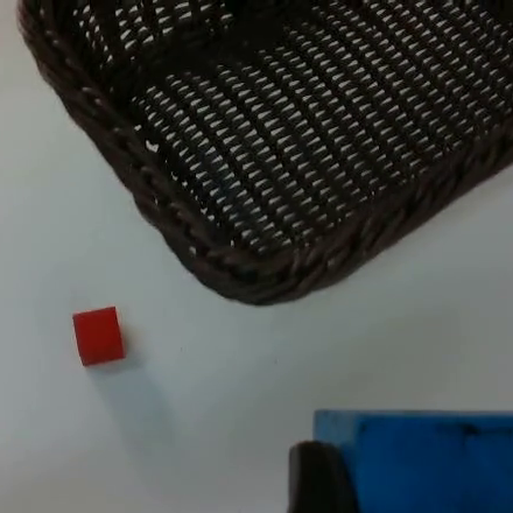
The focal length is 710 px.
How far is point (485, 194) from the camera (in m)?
0.579
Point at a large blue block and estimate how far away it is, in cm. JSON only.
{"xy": [463, 461], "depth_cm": 9.4}
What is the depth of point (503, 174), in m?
0.589
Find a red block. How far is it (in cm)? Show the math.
Position in the image: (98, 336)
Edge pixels: (95, 310), (105, 363)
Apparent span = √((105 − 95)² + (363 − 310)²) = 54 px
True span ≈ 3.8 cm
Distance = focal length × true span ÷ apparent span = 710 × 3.8 ÷ 54 = 50.0 cm
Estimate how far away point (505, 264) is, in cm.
55.2
